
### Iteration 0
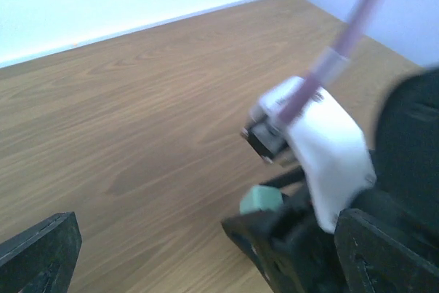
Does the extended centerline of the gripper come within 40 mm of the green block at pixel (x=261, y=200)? Nope.

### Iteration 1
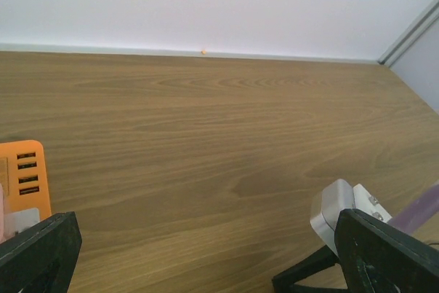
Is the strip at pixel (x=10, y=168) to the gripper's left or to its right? Left.

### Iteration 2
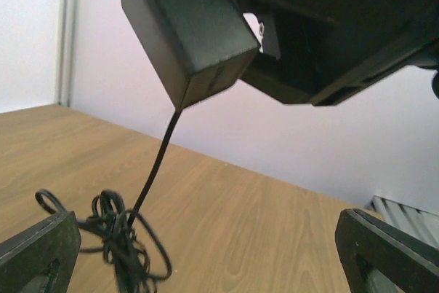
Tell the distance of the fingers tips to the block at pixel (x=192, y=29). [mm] Approx. 63 mm.

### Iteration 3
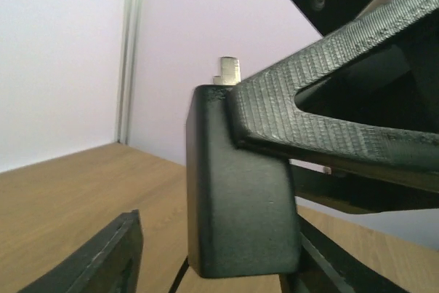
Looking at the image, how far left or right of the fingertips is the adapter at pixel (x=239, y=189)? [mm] Right: 8 mm.
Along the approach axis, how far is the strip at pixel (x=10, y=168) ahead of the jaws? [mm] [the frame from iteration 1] Approx. 106 mm.
